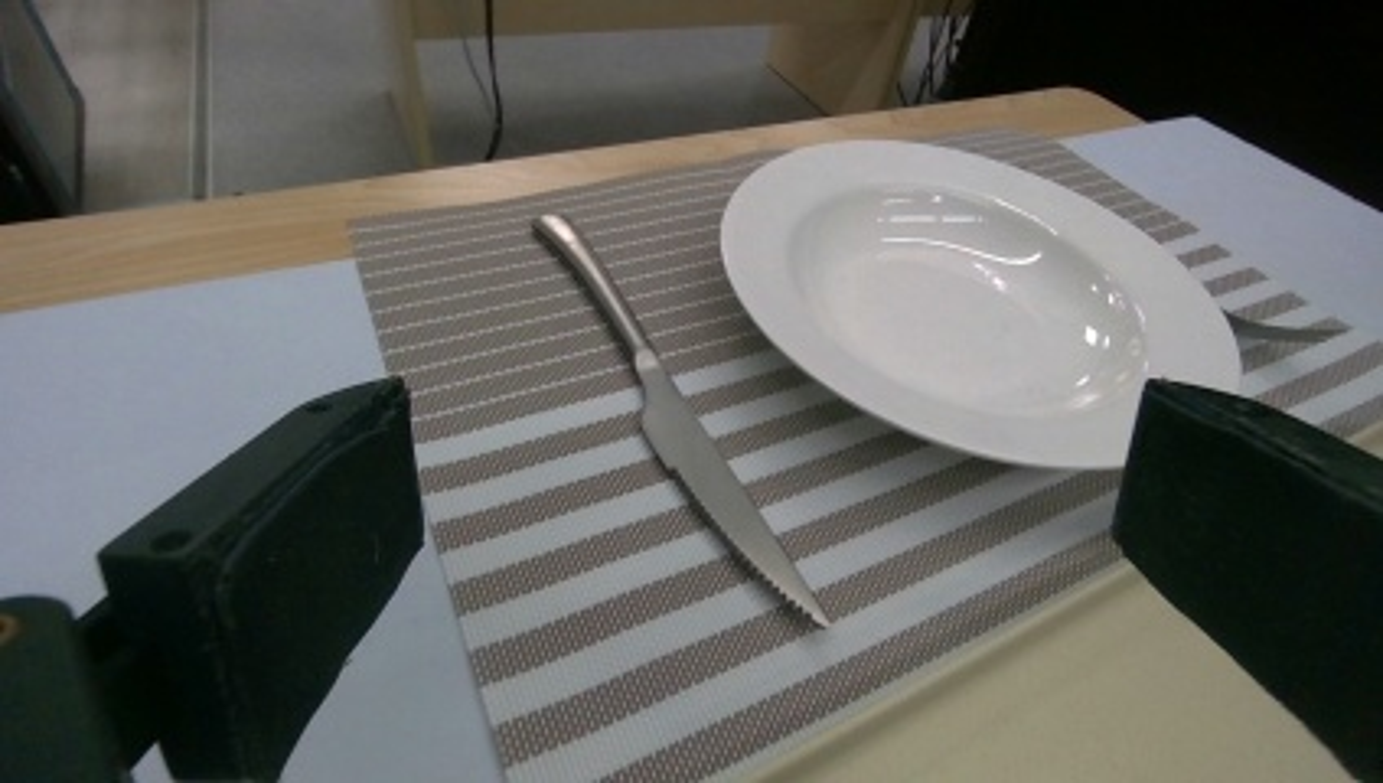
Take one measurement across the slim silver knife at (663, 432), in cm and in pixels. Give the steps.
Real span ≈ 2.1 cm
Edges: (647, 443), (694, 413)
Apparent span = √((694 − 647)² + (443 − 413)²) = 56 px
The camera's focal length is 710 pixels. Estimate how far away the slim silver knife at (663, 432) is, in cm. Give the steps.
Distance = focal length × real span ÷ apparent span = 710 × 2.1 ÷ 56 = 26.6 cm
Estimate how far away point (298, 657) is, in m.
0.064
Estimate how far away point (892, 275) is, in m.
0.336
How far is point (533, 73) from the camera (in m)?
2.157
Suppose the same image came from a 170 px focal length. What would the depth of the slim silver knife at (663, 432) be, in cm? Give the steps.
Distance = focal length × real span ÷ apparent span = 170 × 2.1 ÷ 56 = 6.4 cm
